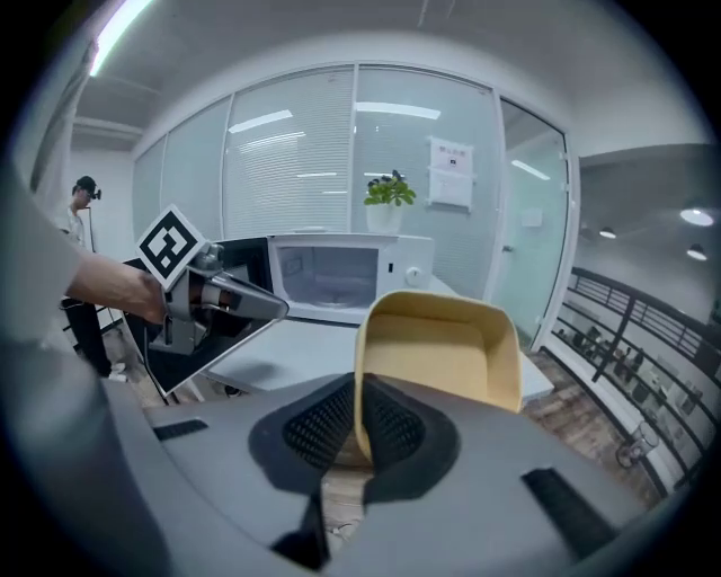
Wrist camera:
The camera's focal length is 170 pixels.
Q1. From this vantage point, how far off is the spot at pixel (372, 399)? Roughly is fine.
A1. 9 cm or so.

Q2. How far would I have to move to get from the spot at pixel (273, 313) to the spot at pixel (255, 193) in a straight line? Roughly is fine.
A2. Around 135 cm, point to point.

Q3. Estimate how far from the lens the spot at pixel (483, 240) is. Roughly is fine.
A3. 108 cm or so.

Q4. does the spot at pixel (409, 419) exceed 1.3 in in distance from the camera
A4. Yes.

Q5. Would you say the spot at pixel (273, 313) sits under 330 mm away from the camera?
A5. Yes.

